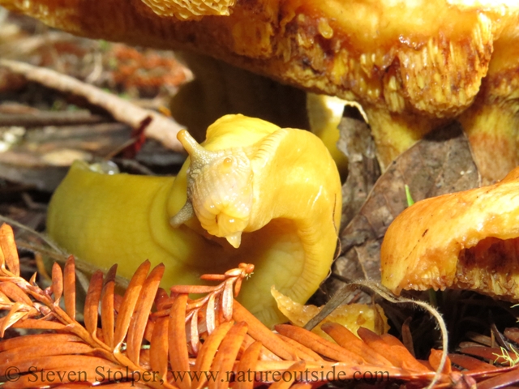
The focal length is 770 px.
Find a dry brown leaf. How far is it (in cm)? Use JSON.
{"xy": [390, 198], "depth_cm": 18.5}
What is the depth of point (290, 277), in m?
0.17
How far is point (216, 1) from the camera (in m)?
0.16
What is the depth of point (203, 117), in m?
0.25
